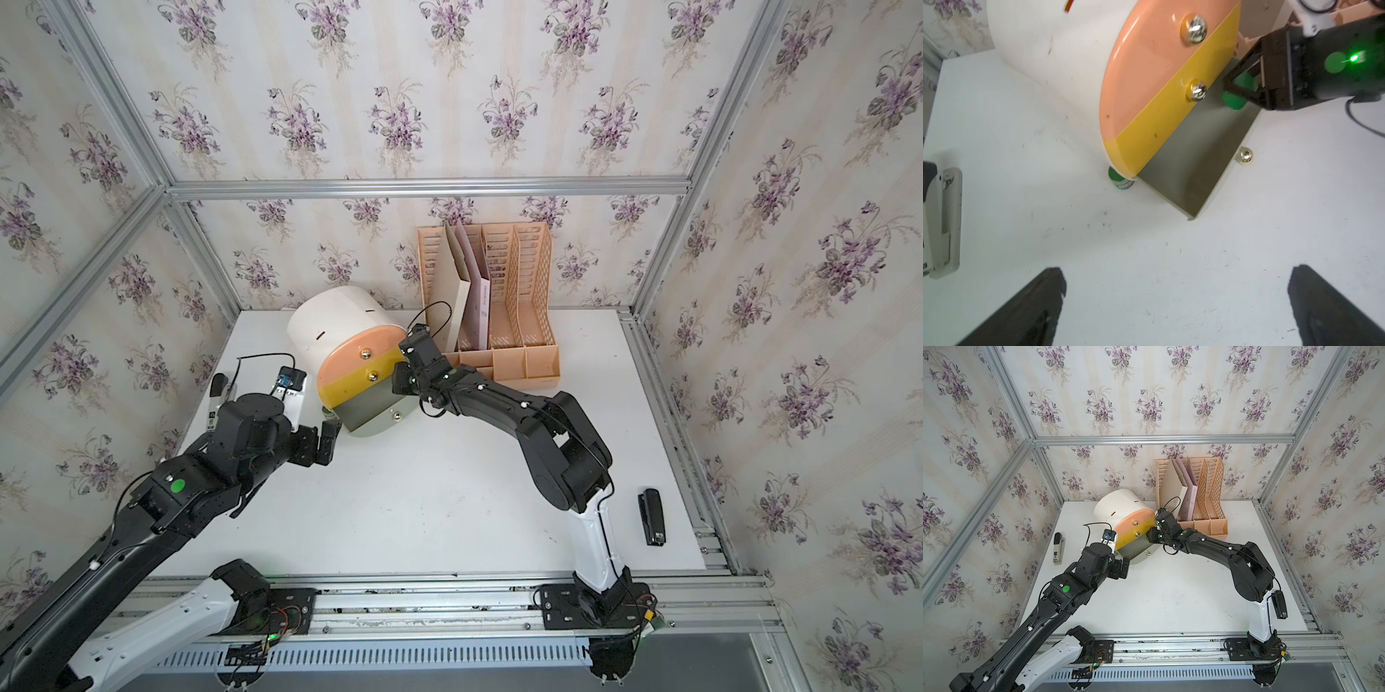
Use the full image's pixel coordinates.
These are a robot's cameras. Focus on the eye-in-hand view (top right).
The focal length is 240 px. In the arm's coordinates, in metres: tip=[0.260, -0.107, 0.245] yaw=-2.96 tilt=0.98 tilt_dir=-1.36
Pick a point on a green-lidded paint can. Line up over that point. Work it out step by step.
Green-lidded paint can: pixel (1233, 101)
Spot straight below the gripper: (1184, 283)
Gap right in the picture ≈ 0.064 m
Gap up in the picture ≈ 0.177 m
Picture right, in the arm's axes = (cos(yaw), sin(yaw)) = (cos(-2.96), sin(-2.96)) = (-0.984, -0.181)
Picture up, in the arm's axes = (-sin(yaw), cos(yaw)) = (0.181, -0.984)
Move = gap right × picture right + gap up × picture up = 0.064 × (-0.984, -0.181) + 0.177 × (0.181, -0.984) = (-0.031, -0.186) m
Goal = tip + move = (0.260, -0.107) + (-0.031, -0.186) = (0.229, -0.293) m
Length of the move = √((-0.031)² + (-0.186)²) = 0.189 m
Lined up before moving (within 0.02 m)? 0.189 ≥ 0.02, so no
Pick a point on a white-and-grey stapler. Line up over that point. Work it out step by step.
White-and-grey stapler: pixel (932, 220)
Spot straight below the gripper: (1184, 283)
Gap right in the picture ≈ -0.332 m
Gap up in the picture ≈ 0.068 m
Picture right, in the arm's axes = (cos(yaw), sin(yaw)) = (cos(-2.96), sin(-2.96)) = (-0.984, -0.181)
Picture up, in the arm's axes = (-sin(yaw), cos(yaw)) = (0.181, -0.984)
Move = gap right × picture right + gap up × picture up = -0.332 × (-0.984, -0.181) + 0.068 × (0.181, -0.984) = (0.339, -0.007) m
Goal = tip + move = (0.260, -0.107) + (0.339, -0.007) = (0.599, -0.114) m
Length of the move = √(0.339² + (-0.007)²) = 0.339 m
Lined up before moving (within 0.02 m)? 0.339 ≥ 0.02, so no
